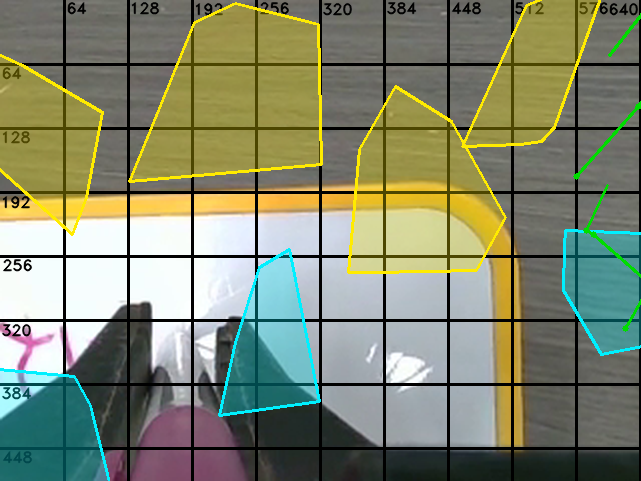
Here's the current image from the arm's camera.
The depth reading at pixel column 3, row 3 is 466mm.
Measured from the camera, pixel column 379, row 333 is 192mm away.
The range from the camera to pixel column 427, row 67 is 369mm.
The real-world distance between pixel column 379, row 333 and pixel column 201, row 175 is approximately 205mm.
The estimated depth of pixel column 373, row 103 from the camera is 368mm.
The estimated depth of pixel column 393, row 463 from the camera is 36mm.
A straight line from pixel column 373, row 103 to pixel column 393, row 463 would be 341mm long.
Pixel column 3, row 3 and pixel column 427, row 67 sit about 273mm from each other.
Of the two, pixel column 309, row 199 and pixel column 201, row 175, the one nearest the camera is pixel column 309, row 199.
